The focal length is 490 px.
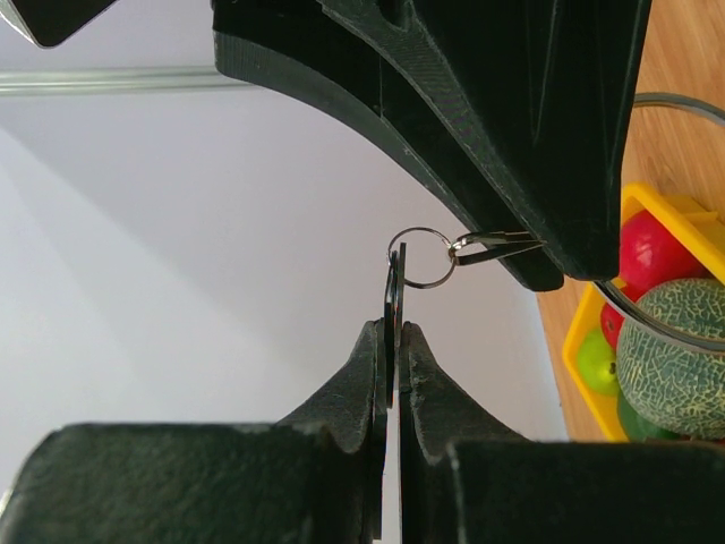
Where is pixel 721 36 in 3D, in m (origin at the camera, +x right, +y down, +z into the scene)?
(0.299, -0.196, 0.384)

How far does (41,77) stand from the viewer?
863mm

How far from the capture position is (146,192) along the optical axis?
82.6 cm

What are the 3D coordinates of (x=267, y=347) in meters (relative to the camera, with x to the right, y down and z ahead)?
(-0.142, 0.115, 0.756)

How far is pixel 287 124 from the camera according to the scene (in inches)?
34.62

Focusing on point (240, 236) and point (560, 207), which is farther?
point (240, 236)

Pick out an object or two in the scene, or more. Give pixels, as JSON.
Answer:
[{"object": "small ring", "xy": [419, 231]}]

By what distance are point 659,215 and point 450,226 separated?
0.452 m

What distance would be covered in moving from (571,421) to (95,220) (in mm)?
797

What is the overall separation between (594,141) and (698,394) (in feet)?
0.932

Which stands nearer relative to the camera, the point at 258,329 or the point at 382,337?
the point at 382,337

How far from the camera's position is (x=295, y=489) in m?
0.031

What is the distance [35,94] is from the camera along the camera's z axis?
0.870 metres

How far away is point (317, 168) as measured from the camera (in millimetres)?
856

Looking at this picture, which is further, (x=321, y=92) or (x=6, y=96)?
(x=6, y=96)

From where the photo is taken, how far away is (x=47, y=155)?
2.751 ft

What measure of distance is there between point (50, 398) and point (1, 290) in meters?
0.185

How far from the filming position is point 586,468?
3.1 centimetres
